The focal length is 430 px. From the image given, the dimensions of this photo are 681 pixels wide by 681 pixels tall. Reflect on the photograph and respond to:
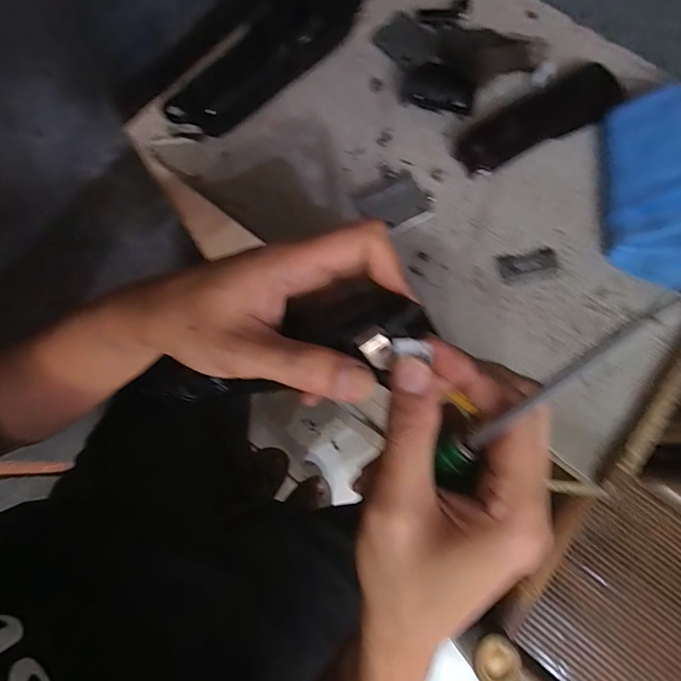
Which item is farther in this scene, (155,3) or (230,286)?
(155,3)

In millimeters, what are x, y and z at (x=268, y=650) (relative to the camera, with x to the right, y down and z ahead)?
(-69, 296, 408)

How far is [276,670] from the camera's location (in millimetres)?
395

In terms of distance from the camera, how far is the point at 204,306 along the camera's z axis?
0.688ft

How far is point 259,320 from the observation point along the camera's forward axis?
21.2 cm

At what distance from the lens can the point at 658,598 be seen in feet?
2.50

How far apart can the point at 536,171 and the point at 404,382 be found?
215 mm

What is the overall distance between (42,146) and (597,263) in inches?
19.13

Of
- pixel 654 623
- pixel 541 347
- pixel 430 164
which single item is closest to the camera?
pixel 541 347

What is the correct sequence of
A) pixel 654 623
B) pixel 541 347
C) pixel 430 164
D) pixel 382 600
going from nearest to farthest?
pixel 382 600 < pixel 541 347 < pixel 430 164 < pixel 654 623

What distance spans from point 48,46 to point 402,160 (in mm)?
314

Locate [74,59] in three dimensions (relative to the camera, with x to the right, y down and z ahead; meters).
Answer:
(-0.234, -0.247, 0.376)

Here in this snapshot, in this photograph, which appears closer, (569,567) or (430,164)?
(430,164)

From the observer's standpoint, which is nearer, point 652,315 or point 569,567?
point 652,315

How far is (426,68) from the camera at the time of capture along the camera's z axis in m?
0.32

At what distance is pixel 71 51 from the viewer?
369 millimetres

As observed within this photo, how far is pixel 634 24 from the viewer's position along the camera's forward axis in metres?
0.35

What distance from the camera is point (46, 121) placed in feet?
1.28

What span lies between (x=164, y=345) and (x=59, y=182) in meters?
0.34

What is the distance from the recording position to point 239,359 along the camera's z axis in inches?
8.08

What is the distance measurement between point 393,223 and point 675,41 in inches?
11.54

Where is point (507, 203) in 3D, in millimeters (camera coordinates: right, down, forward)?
(118, -97, 303)

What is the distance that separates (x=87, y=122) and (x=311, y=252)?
0.36m
